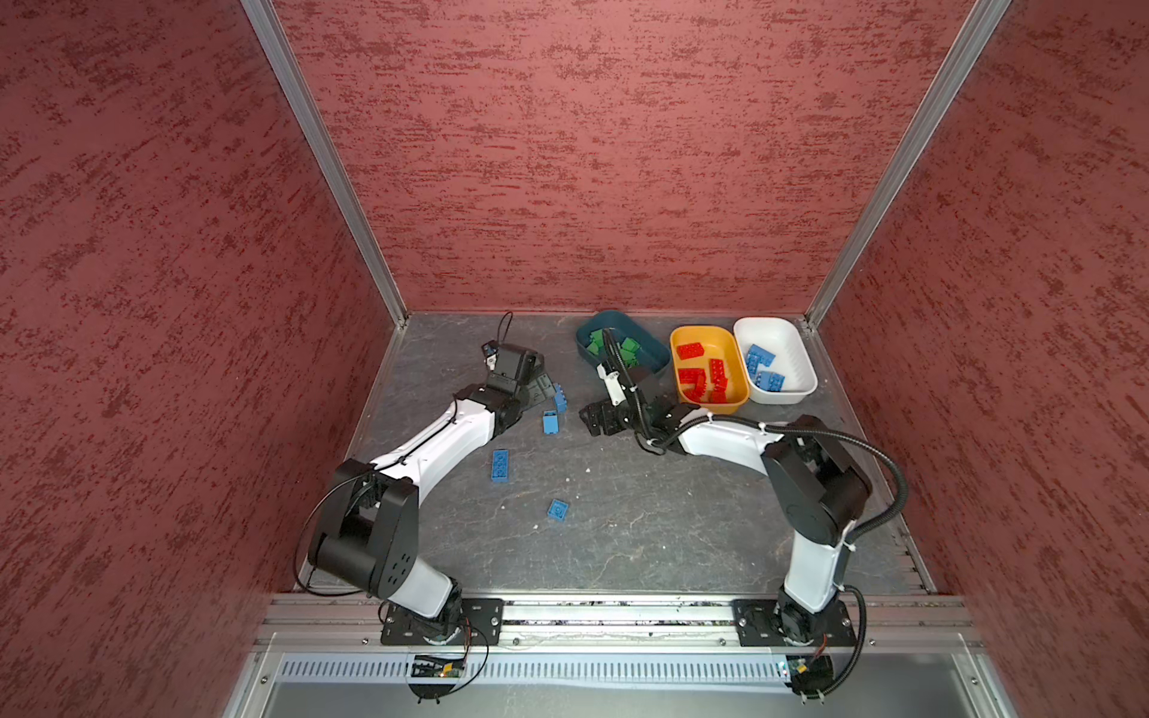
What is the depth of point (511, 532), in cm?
86.1
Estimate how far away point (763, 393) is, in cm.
100.2
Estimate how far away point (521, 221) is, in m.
1.032
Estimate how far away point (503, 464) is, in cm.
92.6
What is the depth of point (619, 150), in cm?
89.3
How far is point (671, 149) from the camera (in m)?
0.896
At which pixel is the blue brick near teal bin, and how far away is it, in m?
(501, 459), 0.940 m
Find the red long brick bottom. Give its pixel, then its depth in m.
(692, 350), 1.127 m
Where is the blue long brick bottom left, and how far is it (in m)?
(558, 509), 0.875 m
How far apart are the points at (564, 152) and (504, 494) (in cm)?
72.6
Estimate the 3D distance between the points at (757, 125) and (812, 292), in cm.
53.7
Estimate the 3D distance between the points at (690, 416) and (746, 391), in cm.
38.1
